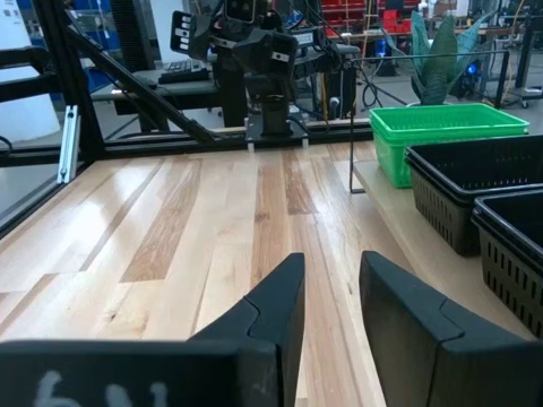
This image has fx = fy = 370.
The z-distance from the camera to the point at (403,219) is 34.7 cm.
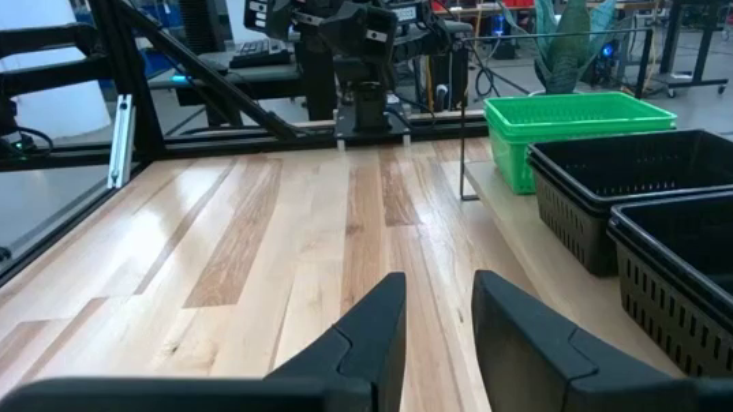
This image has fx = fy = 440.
The z-distance from the camera to the point at (389,381) is 6.9 cm.
